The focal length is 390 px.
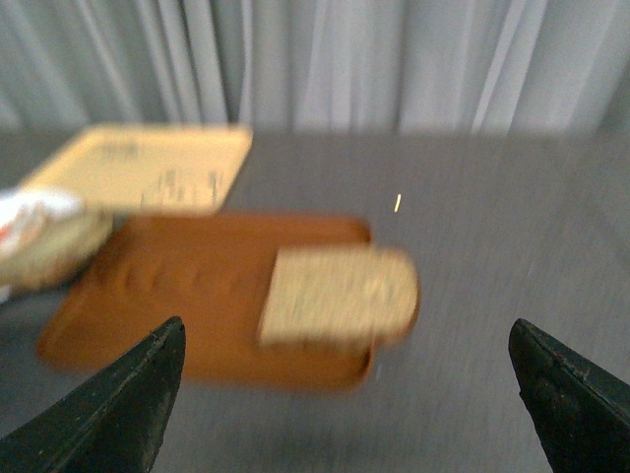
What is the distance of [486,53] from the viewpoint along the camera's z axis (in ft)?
1.856

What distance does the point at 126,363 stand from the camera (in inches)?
3.11

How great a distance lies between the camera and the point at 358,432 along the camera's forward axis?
300 mm

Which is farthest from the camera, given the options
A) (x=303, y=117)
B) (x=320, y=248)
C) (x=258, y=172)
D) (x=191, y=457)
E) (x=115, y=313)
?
(x=303, y=117)

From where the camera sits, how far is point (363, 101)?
2.171 feet

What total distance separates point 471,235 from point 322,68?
34.6cm

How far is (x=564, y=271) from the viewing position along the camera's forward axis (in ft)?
1.382

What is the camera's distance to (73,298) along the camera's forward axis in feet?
1.324

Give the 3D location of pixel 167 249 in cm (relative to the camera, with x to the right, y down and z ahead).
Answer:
(-17.3, 1.0, 45.9)

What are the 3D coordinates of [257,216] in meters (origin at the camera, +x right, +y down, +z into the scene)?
(-0.072, -0.031, 0.487)

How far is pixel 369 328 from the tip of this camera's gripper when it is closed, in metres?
0.240

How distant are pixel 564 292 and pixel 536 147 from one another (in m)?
0.325

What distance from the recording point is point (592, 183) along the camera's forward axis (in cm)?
54.9

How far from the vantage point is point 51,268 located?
35.4 centimetres

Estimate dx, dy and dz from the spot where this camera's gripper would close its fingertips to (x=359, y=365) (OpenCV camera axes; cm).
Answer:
(3.1, 8.6, 24.2)

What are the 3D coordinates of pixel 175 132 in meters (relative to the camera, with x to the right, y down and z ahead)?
(-0.250, -0.195, 0.700)

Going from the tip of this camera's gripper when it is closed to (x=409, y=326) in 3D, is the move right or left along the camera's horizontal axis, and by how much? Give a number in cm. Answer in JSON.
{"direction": "right", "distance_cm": 7.4}

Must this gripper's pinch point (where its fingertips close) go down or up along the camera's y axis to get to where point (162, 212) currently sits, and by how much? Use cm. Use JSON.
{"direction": "up", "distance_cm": 6.0}

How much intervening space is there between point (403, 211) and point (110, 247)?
362mm

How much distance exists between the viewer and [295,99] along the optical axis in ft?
2.144

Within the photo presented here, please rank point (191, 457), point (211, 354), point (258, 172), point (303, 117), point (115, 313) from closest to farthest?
point (191, 457) → point (211, 354) → point (115, 313) → point (258, 172) → point (303, 117)

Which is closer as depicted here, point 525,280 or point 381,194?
point 525,280

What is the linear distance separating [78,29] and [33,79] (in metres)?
0.143

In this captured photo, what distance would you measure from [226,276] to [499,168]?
43.0cm

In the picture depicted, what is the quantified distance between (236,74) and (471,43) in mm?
363

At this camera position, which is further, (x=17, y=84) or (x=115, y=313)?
(x=17, y=84)

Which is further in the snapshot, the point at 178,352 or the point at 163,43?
the point at 163,43
